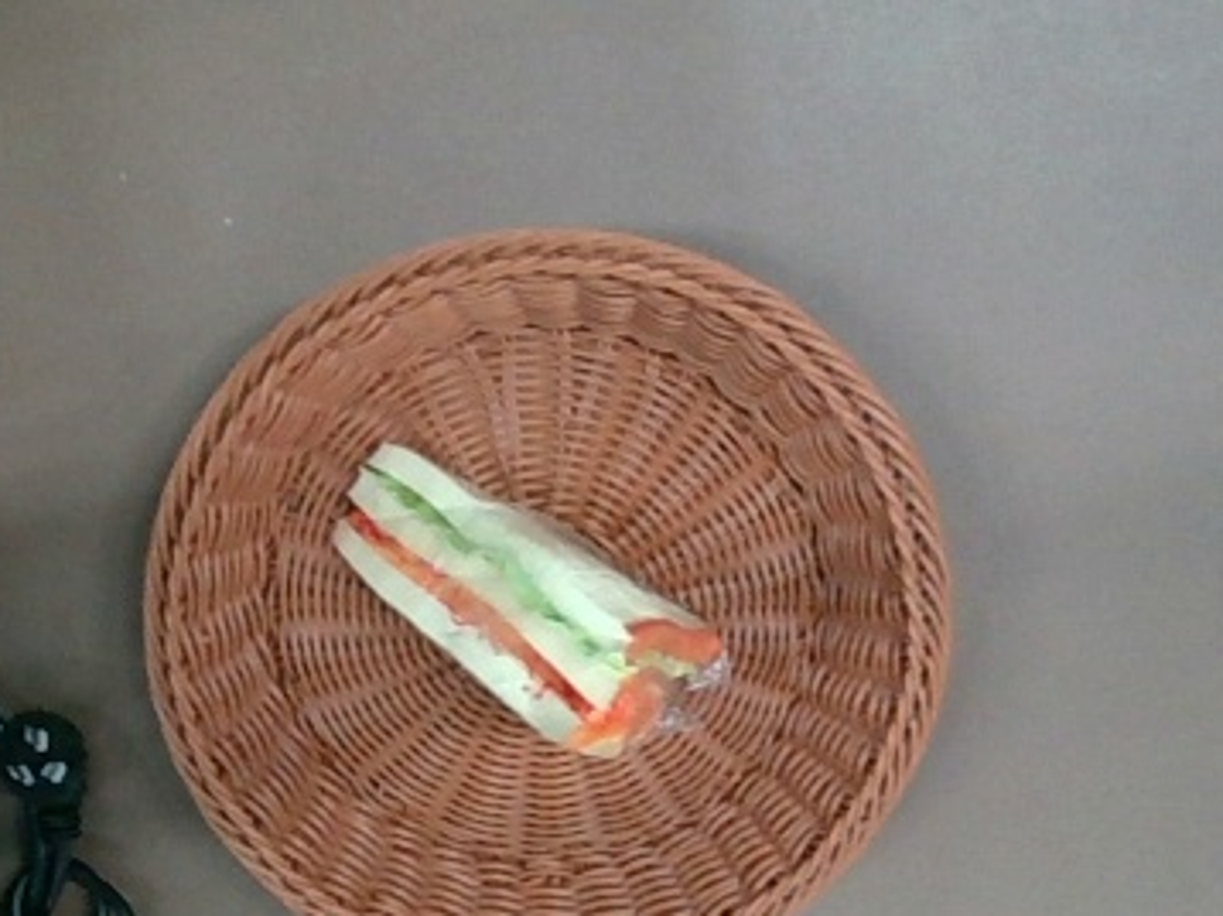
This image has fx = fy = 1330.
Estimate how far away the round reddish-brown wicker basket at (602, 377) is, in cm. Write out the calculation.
Real size ≈ 28.9 cm
Edges: (148, 611), (947, 611)
Size in pixels = 947 − 148 = 799 px
Depth = focal length × real size ÷ size in pixels = 1330 × 28.9 ÷ 799 = 48.1 cm
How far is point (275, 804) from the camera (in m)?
0.522
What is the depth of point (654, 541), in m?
0.512
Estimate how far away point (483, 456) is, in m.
0.509
